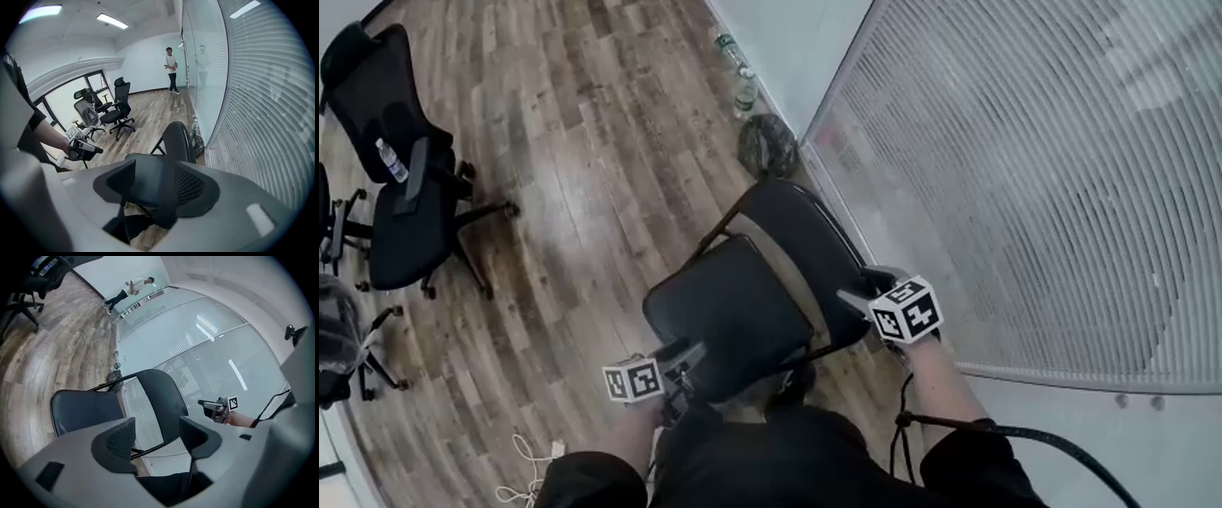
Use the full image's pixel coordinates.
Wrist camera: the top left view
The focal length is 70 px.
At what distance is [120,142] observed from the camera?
4.679 ft

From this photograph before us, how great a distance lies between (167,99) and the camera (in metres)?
2.57

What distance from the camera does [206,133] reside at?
92.5cm

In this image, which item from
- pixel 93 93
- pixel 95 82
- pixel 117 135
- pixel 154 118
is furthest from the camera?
pixel 95 82

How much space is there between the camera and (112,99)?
12.377 ft

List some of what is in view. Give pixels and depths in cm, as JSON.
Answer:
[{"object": "person", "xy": [171, 68], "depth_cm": 233.0}]

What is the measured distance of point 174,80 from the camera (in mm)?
2617

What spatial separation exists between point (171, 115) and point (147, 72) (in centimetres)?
294.3

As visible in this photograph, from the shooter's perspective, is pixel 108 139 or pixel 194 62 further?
pixel 108 139

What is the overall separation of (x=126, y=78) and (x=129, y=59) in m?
1.06

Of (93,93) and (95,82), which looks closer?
(93,93)

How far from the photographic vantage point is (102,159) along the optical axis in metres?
1.15

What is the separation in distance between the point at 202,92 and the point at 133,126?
158.7cm

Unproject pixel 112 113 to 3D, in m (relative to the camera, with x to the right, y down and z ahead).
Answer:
(-0.903, -0.237, 1.425)

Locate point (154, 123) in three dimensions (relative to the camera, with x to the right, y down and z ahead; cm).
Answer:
(-2.9, -4.4, 166.1)

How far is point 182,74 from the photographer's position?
2962 mm

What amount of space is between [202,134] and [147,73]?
3722mm

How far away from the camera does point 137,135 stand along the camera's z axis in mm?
1451
